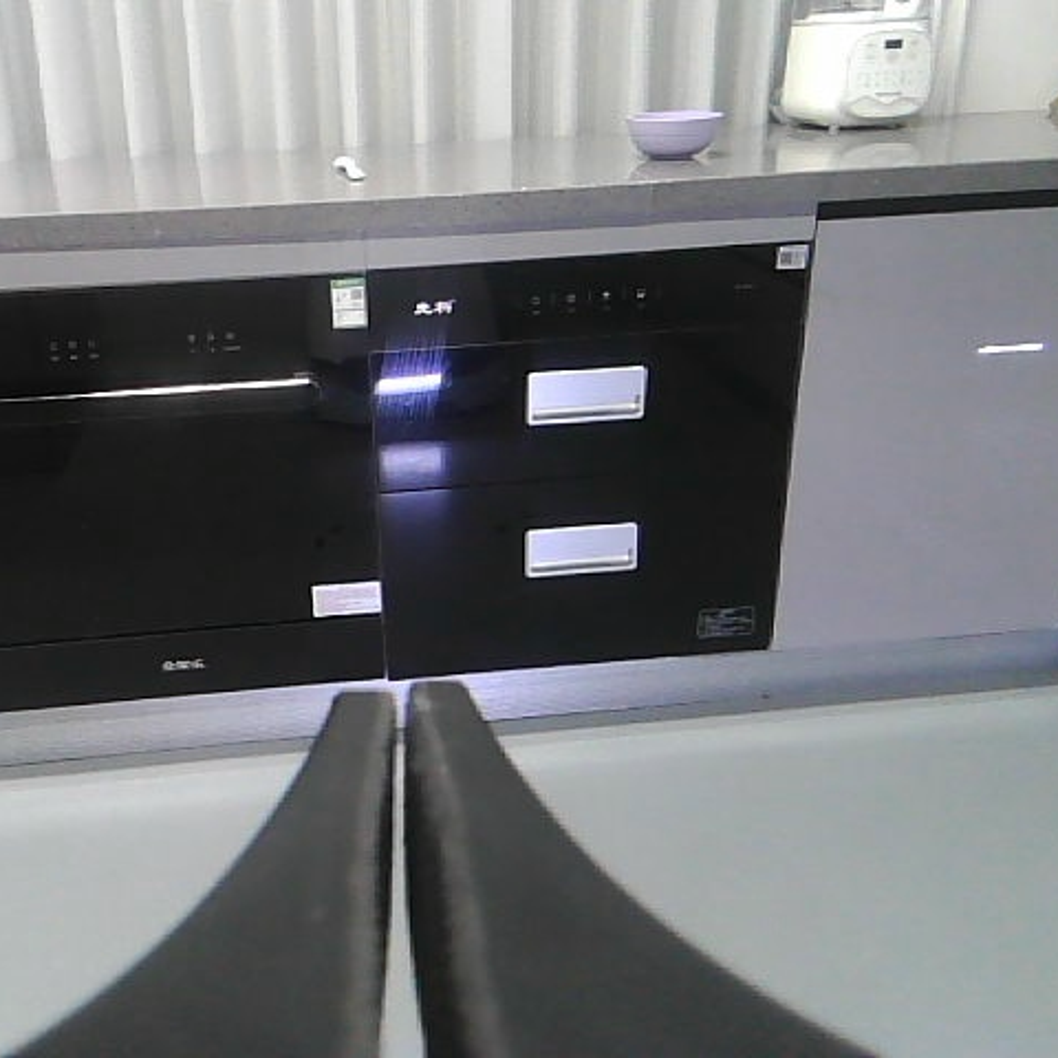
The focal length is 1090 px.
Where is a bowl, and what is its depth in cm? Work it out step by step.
Position in the image: (664, 133)
Endpoints: (629, 134), (715, 134)
Apparent size = 715 − 629 = 86 px
Actual size ≈ 11.6 cm
Depth = focal length × actual size / apparent size = 1090 × 11.6 / 86 = 147.0 cm
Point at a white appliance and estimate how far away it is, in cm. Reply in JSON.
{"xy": [860, 56], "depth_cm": 173.7}
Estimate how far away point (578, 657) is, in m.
1.659
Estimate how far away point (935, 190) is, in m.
1.407
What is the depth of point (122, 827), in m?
1.525
